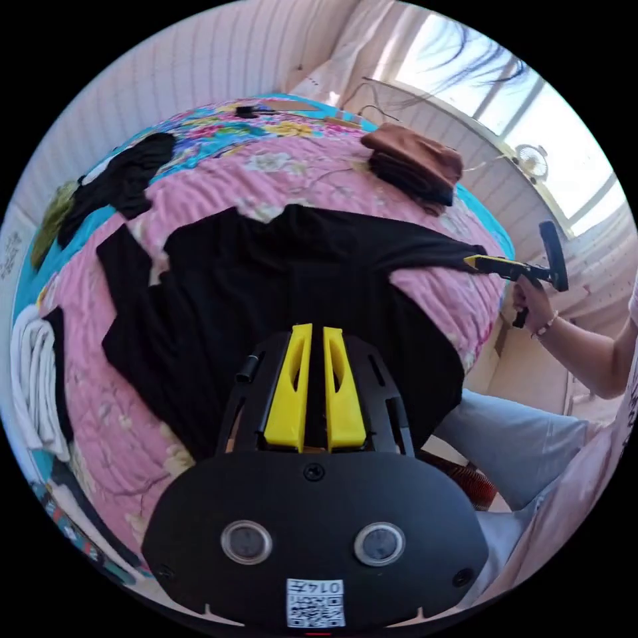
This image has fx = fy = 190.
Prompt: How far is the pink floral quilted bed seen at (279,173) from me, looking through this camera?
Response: roughly 39.7 cm

